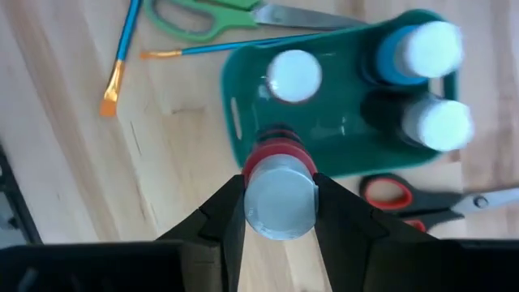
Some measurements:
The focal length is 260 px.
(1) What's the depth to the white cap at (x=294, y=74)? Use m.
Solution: Roughly 0.138 meters from the viewpoint.
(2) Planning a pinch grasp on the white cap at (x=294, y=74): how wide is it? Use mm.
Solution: 29 millimeters, roughly.
